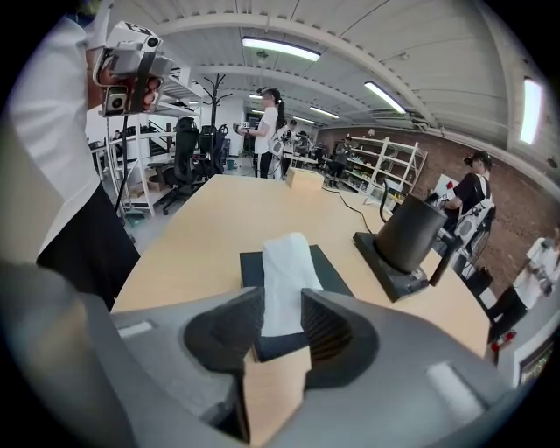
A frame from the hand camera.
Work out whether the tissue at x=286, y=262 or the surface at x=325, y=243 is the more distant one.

I'd go with the surface at x=325, y=243.

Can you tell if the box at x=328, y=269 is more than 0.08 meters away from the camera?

Yes.

